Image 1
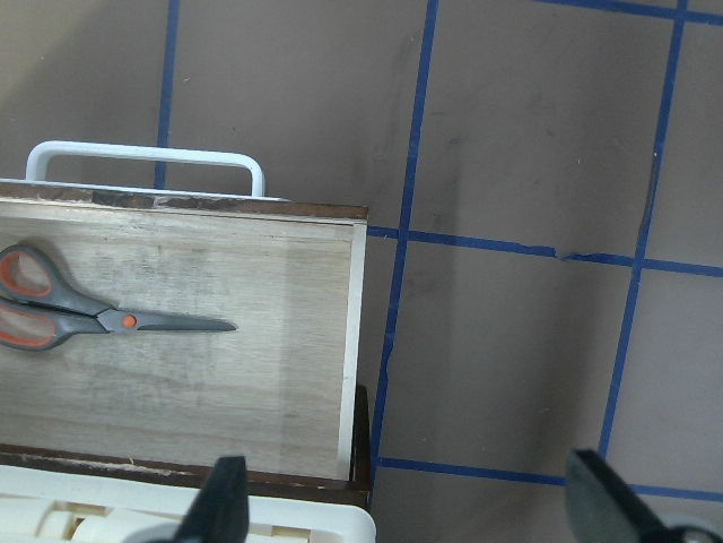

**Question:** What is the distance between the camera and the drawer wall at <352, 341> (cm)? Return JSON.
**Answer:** {"value_cm": 37.2}

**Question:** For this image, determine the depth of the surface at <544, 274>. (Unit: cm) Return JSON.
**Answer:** {"value_cm": 52.1}

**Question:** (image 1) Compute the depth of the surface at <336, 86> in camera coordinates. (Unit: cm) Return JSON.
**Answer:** {"value_cm": 49.9}

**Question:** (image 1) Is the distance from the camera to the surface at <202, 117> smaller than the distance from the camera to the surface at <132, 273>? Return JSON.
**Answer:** {"value": false}

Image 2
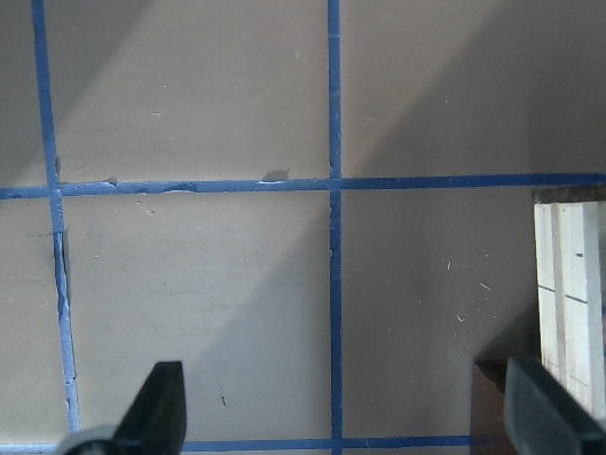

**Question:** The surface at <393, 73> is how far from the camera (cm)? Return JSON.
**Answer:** {"value_cm": 44.0}

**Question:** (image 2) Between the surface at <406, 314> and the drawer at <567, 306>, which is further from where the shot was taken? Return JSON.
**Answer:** {"value": "surface at <406, 314>"}

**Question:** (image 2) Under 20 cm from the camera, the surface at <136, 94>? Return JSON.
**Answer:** {"value": false}

